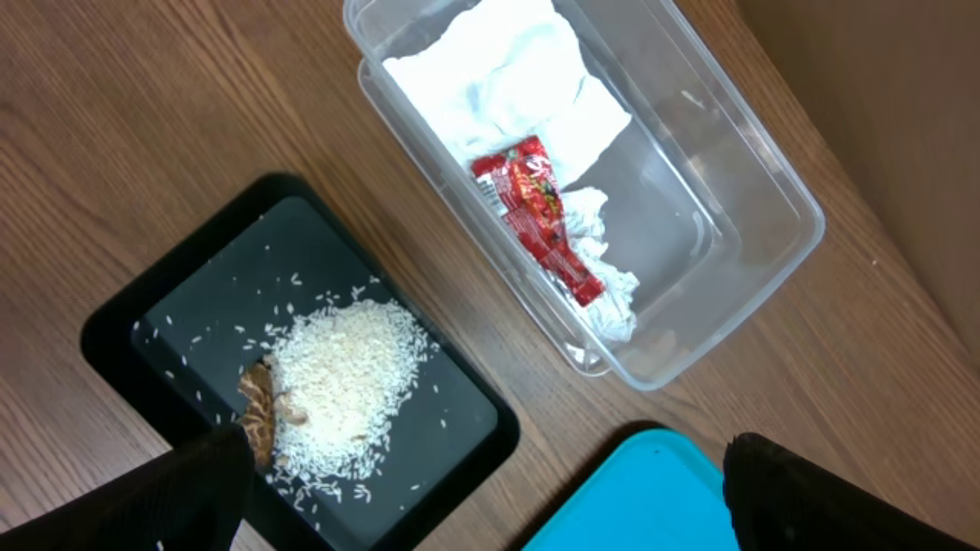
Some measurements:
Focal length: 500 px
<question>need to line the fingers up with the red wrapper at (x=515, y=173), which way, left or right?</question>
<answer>right</answer>
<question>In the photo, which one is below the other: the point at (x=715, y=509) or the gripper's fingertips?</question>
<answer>the point at (x=715, y=509)</answer>
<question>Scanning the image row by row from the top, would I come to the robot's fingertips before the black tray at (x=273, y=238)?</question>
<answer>no</answer>
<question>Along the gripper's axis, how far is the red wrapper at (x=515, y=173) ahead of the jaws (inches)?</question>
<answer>12.0</answer>
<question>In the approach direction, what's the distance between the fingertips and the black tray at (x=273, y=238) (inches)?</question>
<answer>11.2</answer>
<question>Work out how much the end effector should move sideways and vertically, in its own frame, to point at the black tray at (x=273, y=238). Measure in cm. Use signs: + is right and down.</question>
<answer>[-16.9, 6.8]</answer>
